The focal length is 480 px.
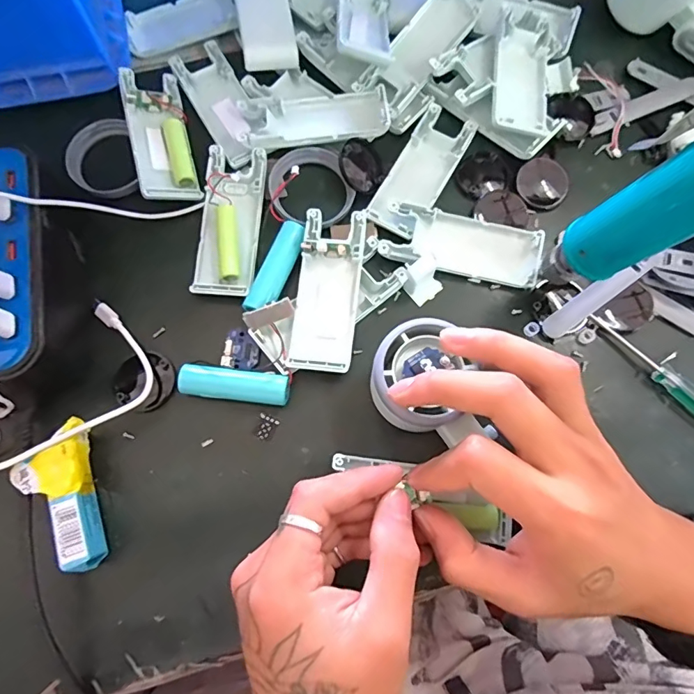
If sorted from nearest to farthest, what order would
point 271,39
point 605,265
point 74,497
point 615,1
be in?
point 605,265 → point 74,497 → point 271,39 → point 615,1

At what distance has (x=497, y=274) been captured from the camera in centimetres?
31.8

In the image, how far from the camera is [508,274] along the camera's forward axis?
12.53 inches

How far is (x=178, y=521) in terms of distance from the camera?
0.946ft

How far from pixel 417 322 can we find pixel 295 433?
0.346ft

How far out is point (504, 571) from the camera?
0.23m

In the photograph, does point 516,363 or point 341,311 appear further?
point 341,311

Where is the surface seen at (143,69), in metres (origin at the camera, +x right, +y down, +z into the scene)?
(-0.153, -0.209, 0.359)

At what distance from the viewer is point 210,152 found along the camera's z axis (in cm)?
32.8

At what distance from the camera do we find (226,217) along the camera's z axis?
1.042 feet

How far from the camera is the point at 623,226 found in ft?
0.71

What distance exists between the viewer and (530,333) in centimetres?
31.2

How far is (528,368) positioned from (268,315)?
6.17 inches

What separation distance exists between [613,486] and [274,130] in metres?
0.29

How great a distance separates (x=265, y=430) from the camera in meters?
0.30

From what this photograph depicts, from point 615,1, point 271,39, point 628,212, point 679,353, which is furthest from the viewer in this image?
point 615,1

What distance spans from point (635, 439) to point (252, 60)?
14.37 inches

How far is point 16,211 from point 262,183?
0.15m

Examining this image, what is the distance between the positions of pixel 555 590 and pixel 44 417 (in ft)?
1.03

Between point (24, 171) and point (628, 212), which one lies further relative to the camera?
point (24, 171)

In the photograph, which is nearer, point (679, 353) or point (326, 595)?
point (326, 595)

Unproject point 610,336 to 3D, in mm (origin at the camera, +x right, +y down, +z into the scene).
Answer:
(173, -7, 312)

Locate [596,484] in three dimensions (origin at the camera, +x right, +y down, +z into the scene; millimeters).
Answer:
(110, 61, 211)
